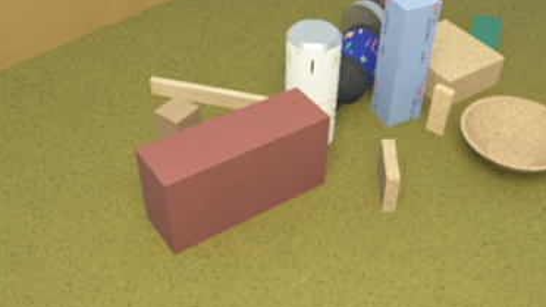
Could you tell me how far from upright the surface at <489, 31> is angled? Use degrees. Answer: 90 degrees
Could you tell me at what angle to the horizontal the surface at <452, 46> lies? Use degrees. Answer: 0 degrees
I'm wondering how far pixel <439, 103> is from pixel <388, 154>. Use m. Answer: 0.112 m
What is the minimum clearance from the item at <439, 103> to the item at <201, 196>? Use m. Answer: 0.149 m
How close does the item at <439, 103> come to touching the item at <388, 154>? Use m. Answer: 0.087 m
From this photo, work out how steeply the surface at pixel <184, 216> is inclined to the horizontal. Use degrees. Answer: 90 degrees
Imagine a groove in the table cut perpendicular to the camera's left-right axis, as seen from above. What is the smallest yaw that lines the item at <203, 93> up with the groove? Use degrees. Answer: 75 degrees
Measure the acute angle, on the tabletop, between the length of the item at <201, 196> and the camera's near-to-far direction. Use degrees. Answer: 56 degrees
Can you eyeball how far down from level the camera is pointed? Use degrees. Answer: 42 degrees
